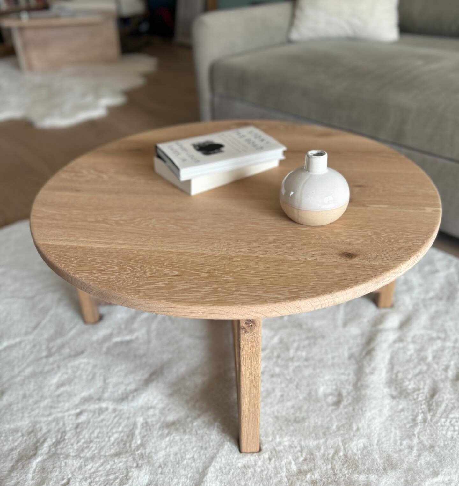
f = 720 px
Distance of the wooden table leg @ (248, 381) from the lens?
around 1.28 m
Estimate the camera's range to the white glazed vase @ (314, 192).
around 1.26 m
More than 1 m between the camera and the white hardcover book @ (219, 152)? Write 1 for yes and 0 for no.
1
